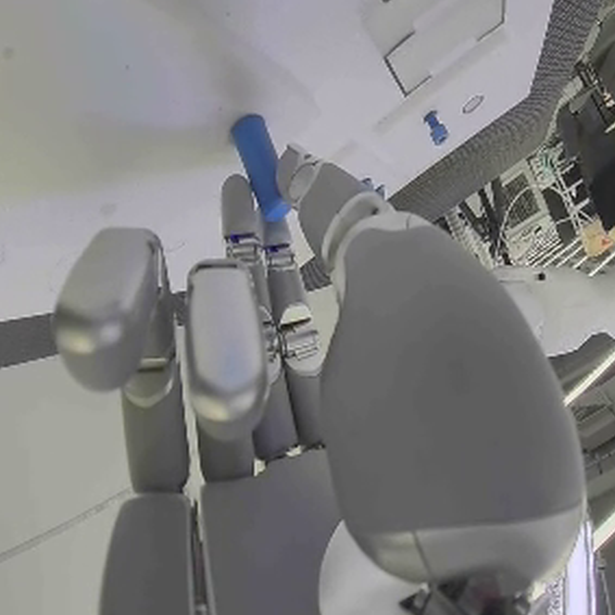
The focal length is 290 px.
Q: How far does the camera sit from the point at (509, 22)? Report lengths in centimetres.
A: About 11.7 centimetres.
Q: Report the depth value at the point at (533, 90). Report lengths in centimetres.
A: About 21.9 centimetres.
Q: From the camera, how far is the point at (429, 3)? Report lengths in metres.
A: About 0.090 metres.
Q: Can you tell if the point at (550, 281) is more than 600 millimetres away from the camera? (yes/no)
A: No.
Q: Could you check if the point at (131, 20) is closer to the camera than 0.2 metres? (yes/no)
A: Yes.
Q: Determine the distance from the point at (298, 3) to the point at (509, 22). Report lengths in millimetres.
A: About 143 millimetres.
